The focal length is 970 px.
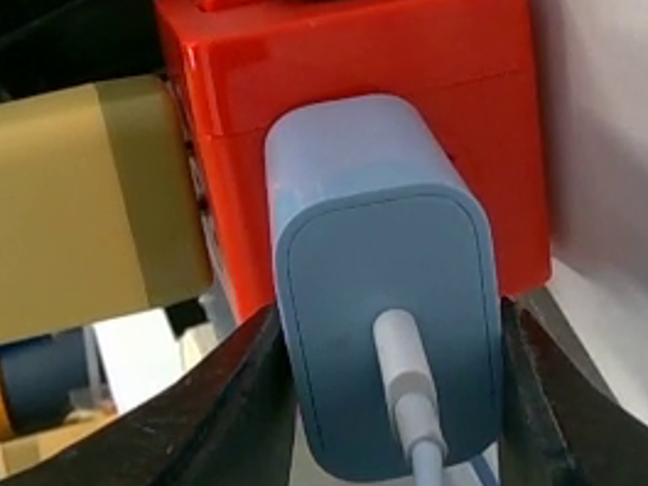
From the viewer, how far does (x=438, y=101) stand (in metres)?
0.164

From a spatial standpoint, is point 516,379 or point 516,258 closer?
point 516,379

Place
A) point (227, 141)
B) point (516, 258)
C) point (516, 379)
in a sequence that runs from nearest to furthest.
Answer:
point (516, 379), point (227, 141), point (516, 258)

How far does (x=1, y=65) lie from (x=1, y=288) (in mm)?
59

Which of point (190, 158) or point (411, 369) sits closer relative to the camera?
point (411, 369)

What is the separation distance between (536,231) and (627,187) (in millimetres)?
25

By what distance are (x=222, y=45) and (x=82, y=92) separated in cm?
3.9

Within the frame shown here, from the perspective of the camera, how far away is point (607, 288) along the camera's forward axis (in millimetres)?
171

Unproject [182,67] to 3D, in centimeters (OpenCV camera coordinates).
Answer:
(-2.2, -2.8, 15.7)

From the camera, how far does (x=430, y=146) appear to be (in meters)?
0.139

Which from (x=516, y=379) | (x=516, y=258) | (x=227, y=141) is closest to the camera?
(x=516, y=379)

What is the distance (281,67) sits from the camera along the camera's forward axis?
0.509 ft

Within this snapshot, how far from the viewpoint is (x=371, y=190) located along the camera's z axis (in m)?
0.124

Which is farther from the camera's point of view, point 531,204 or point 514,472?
point 531,204

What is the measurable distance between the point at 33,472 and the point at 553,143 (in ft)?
0.385

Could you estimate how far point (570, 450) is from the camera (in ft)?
0.286

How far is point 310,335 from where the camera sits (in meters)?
0.130

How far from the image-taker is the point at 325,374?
132 millimetres

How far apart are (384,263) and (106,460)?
0.160 ft

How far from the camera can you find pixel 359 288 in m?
0.128

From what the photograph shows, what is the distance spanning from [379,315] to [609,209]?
55 millimetres

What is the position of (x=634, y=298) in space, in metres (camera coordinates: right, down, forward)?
(0.054, 0.010, 0.163)

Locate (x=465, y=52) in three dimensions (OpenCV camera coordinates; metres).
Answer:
(0.024, -0.032, 0.162)
